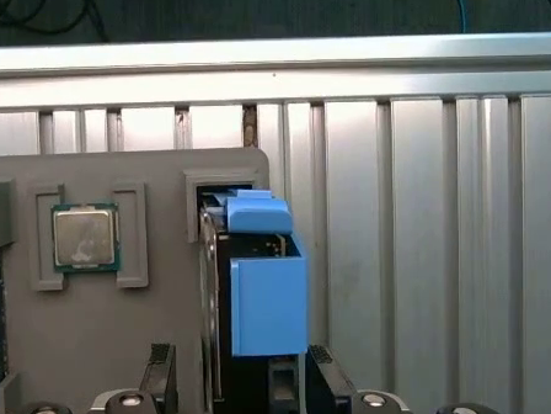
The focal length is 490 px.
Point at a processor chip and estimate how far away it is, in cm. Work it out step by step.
Pixel: (85, 238)
Edges: (52, 238), (119, 237)
Apparent size = sqrt((119 - 52)^2 + (238 - 237)^2) = 67 px
Actual size ≈ 3.6 cm
Depth = focal length * actual size / apparent size = 490 * 3.6 / 67 = 26.3 cm
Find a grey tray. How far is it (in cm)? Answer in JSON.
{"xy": [151, 319], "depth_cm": 28.1}
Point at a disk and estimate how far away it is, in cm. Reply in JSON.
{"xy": [262, 306], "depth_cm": 12.9}
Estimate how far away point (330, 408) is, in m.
0.116
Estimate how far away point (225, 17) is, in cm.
112.1
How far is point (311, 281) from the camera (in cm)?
28.7
